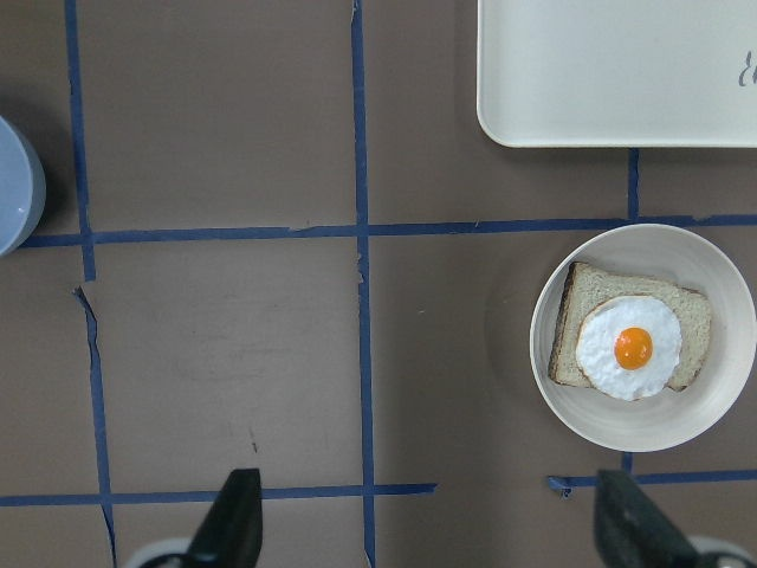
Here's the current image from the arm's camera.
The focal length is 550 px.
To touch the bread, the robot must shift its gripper 163 millimeters right, 22 millimeters up and 315 millimeters forward.
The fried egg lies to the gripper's right.
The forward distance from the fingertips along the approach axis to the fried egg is 306 millimeters.
